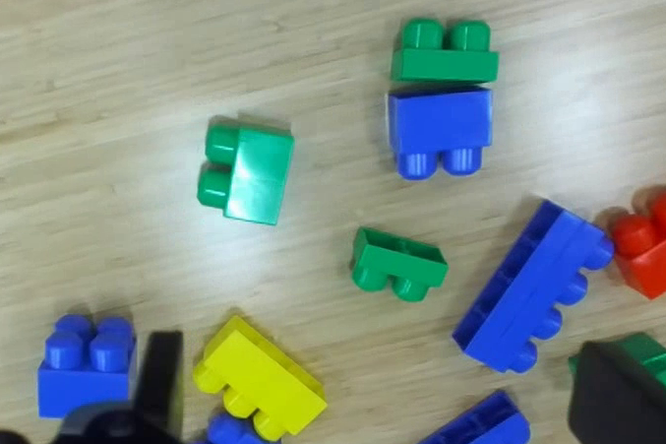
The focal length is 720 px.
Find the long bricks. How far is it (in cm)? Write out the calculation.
Position in the image: (535, 295)
Endpoints: (484, 365), (584, 220)
Apparent span = sqrt((584 - 484)**2 + (365 - 220)**2) = 176 px
Real span ~ 12.7 cm
Distance from the camera = focal length * real span / apparent span = 720 * 12.7 / 176 = 52.0 cm
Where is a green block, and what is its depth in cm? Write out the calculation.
Position in the image: (400, 265)
Endpoints: (353, 255), (443, 280)
Apparent span = sqrt((443 - 353)**2 + (280 - 255)**2) = 93 px
Real span ~ 6.7 cm
Distance from the camera = focal length * real span / apparent span = 720 * 6.7 / 93 = 51.9 cm
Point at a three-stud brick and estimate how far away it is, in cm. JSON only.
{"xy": [263, 375], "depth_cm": 54.3}
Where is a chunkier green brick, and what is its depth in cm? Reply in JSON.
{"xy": [260, 176], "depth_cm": 49.1}
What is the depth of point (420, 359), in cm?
58.1
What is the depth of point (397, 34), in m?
0.491
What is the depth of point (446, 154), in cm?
49.7
